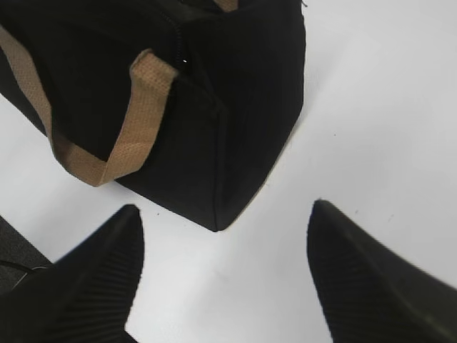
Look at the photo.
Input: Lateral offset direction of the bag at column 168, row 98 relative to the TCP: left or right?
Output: Left
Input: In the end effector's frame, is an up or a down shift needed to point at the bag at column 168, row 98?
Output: Up
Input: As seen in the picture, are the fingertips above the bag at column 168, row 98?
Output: No
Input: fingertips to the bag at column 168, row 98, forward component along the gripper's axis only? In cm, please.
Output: 9.2 centimeters
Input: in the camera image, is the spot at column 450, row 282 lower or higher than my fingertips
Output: Lower
